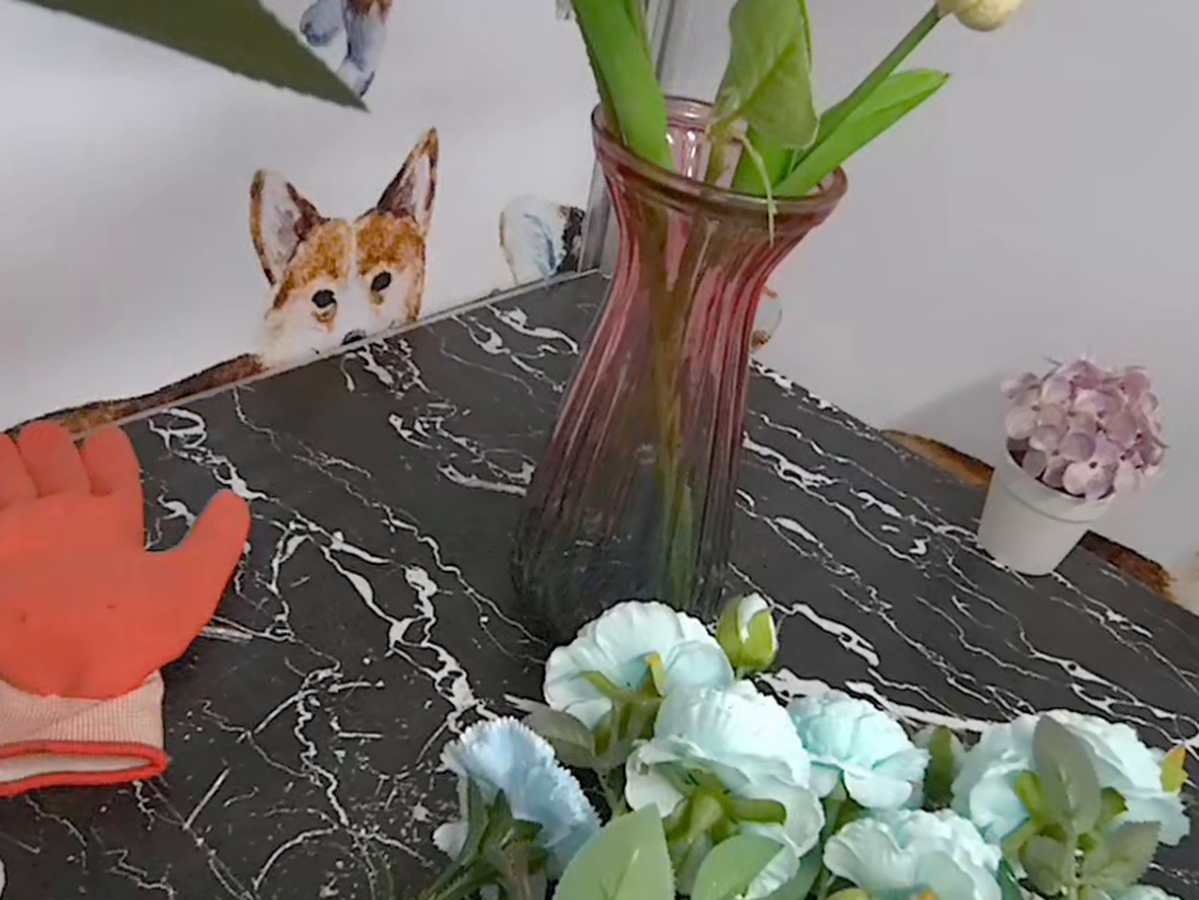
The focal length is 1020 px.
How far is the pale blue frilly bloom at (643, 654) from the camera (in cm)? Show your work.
Real span ≈ 7.2 cm
Edges: (542, 686), (711, 633)
Span in the image = √((711 − 542)² + (686 − 633)²) = 177 px
Depth = focal length × real span ÷ span in the image = 1020 × 7.2 ÷ 177 = 41.5 cm
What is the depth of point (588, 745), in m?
0.41
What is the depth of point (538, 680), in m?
0.46
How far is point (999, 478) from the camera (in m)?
0.60
